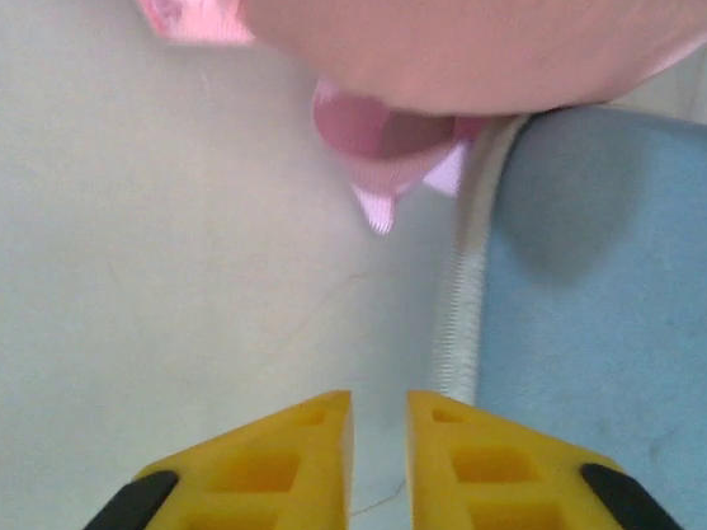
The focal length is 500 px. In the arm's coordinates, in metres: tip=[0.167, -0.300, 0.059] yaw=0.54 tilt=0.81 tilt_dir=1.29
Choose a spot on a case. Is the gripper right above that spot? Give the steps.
Case: pixel (623, 309)
Spot straight below the gripper: (273, 375)
Offset right in the image ≈ 0.061 m
Offset up in the image ≈ 0.017 m
Image right, in the arm's axes = (cos(yaw), sin(yaw)) = (cos(0.54), sin(0.54)) = (0.858, 0.514)
Image up, in the arm's axes = (-sin(yaw), cos(yaw)) = (-0.514, 0.858)
Move = offset right × image right + offset up × image up = 0.061 × (0.858, 0.514) + 0.017 × (-0.514, 0.858) = (0.044, 0.046) m
New position = tip + move = (0.167, -0.300) + (0.044, 0.046) = (0.211, -0.254) m
Length of the move = √(0.044² + 0.046²) = 0.064 m
Lined up (within 0.02 m)? 0.064 ≥ 0.02, so no
